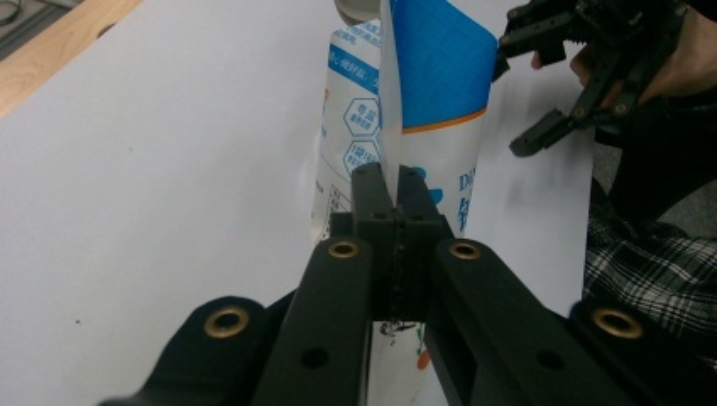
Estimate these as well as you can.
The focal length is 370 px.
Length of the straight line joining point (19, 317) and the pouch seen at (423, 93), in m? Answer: about 0.295 metres
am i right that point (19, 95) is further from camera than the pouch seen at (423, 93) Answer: yes
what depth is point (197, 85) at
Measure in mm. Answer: about 353 millimetres
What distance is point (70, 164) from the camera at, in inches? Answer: about 12.0 inches
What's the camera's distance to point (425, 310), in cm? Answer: about 8.9 centimetres
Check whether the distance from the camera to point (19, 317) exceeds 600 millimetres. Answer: no
